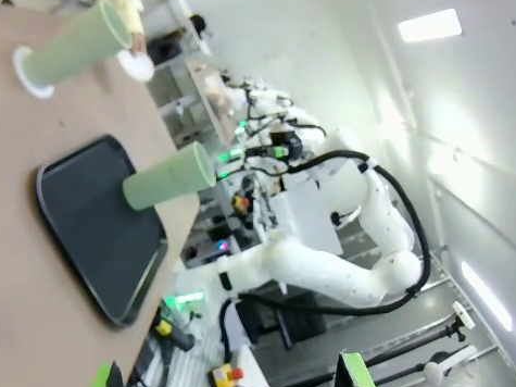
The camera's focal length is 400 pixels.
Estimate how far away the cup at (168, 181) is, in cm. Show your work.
Physical span ≈ 6.9 cm
Opposite edges: (162, 161), (174, 197)
Span in pixels = sqrt((174 - 162)^2 + (197 - 161)^2) = 38 px
Distance from the camera = focal length * physical span / span in pixels = 400 * 6.9 / 38 = 72.6 cm
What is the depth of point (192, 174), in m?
0.684
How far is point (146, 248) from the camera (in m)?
0.740
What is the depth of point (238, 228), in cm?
274.4
